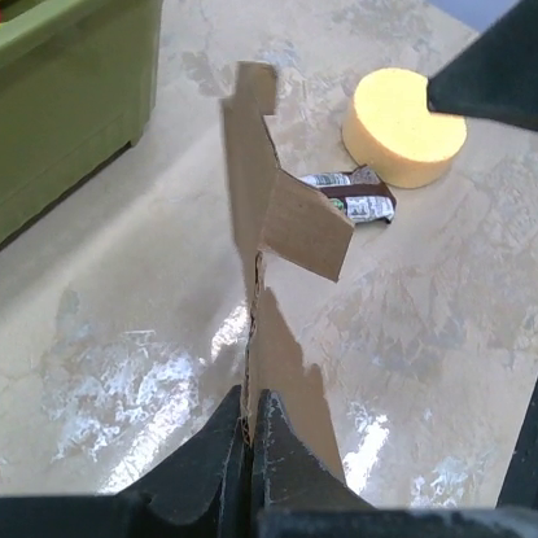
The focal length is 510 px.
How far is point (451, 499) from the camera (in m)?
0.351
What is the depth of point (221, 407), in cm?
12.3
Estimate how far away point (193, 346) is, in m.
0.355
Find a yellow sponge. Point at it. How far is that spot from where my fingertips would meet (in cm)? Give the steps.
Where the fingertips would meet: at (256, 399), depth ≈ 14.8 cm
Yellow sponge: at (405, 109), depth ≈ 44.4 cm
Ahead = object depth - fingertip depth = 44.4 - 14.8 = 29.6 cm
Right of the fingertips ≈ 11.5 cm
Down from the fingertips ≈ -20.6 cm
Total distance = √(ahead² + right² + down²) = √(29.6² + 11.5² + (-20.6)²) = 37.9 cm
